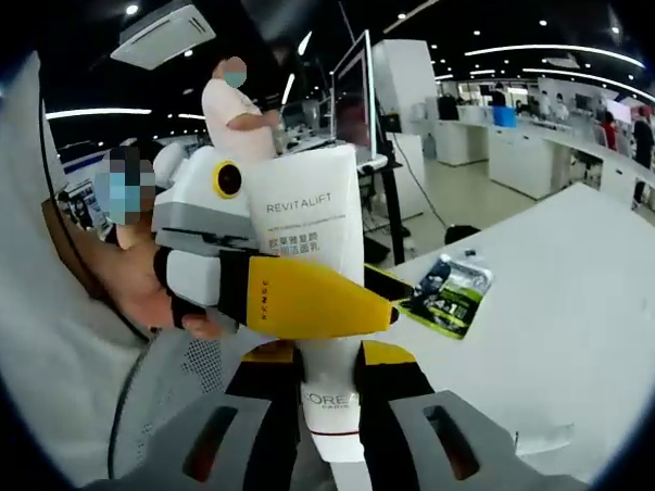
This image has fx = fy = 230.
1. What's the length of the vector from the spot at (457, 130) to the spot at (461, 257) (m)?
around 3.425 m
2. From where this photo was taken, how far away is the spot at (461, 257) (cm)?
around 38.2 cm
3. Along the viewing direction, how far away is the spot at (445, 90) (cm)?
around 384.6 cm
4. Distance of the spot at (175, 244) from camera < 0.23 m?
yes
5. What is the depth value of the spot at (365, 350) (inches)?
around 3.7 in
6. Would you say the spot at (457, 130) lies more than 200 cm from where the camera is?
yes
